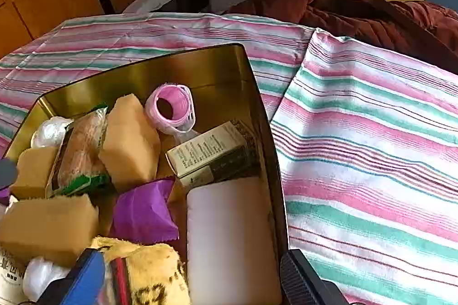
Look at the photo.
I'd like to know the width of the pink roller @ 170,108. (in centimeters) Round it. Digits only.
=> 4
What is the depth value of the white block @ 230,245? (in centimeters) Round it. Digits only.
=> 18
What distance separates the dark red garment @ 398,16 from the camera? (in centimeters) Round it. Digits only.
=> 34
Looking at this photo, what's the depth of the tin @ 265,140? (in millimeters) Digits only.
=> 202
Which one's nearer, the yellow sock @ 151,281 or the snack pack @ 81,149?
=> yellow sock
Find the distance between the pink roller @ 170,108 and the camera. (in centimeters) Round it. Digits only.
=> 24
